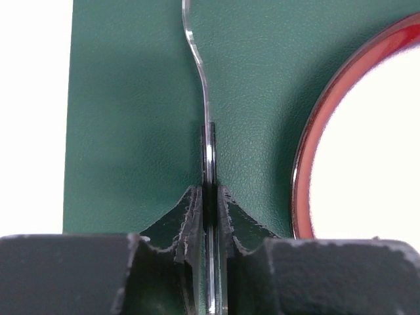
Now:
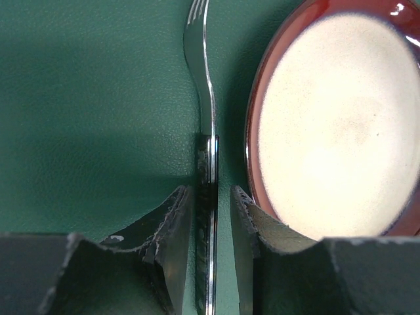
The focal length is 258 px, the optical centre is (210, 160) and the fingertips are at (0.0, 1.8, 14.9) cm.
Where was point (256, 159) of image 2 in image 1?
[304, 192]
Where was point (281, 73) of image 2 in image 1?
[348, 107]
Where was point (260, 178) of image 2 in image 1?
[308, 212]
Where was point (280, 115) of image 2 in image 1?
[341, 150]
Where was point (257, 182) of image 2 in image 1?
[301, 216]
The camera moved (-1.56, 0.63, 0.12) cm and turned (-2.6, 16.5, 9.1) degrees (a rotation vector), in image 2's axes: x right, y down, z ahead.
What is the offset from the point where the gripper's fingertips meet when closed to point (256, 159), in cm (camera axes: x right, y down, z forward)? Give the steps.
In image 1: (304, 192)
Lens distortion: small
With the camera's turn undone = (304, 192) rotated by (2.6, -16.5, -9.1) degrees = (229, 170)
Parallax in x = 229 - 256 = -27 px
Pixels from centre = 229 - 210 = 19 px
Depth = (focal length · move right - pixels from centre · move ahead) / parallax = (258 · (-1.56) - 19 · 0.12) / (-27) = (-402.48 - 2.28) / (-27) = -404.76 / (-27) = 15.0 cm
Right of the camera = (x - centre x) · depth / focal length = (256 - 210) · 15.0 / 258 = 2.7 cm
Down from the camera = (y - centre y) · depth / focal length = (159 - 160) · 15.0 / 258 = -0.1 cm
Offset = (right, down, depth) - fingertips = (2.7, -0.1, 15.0) - (0.0, 1.8, 14.9) = (2.7, -1.9, 0.1) cm
Between the fingers? maybe
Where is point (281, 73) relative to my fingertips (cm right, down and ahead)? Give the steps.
In image 1: (348, 107)
Lens distortion: small
With the camera's turn undone = (348, 107) rotated by (2.6, -16.5, -9.1) degrees = (255, 87)
Parallax in x = 255 - 281 = -26 px
Pixels from centre = 255 - 210 = 45 px
Depth = (focal length · move right - pixels from centre · move ahead) / parallax = (258 · (-1.56) - 45 · 0.12) / (-26) = (-402.48 - 5.4) / (-26) = -407.88 / (-26) = 15.7 cm
Right of the camera = (x - centre x) · depth / focal length = (281 - 210) · 15.7 / 258 = 4.3 cm
Down from the camera = (y - centre y) · depth / focal length = (73 - 160) · 15.7 / 258 = -5.3 cm
Offset = (right, down, depth) - fingertips = (4.3, -5.3, 15.7) - (0.0, 1.8, 14.9) = (4.3, -7.1, 0.8) cm
Between the fingers? no
